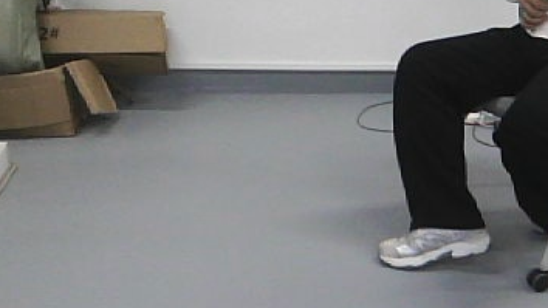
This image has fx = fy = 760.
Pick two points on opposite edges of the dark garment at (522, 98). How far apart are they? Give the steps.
True size: about 45.2 cm
Edges: (521, 207), (523, 31)
Size in pixels = sqrt((523 - 521)^2 + (207 - 31)^2) = 176 px
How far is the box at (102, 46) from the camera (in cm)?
290.3
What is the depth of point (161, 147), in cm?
273.0
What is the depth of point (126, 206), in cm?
229.8
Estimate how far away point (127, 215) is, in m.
2.245
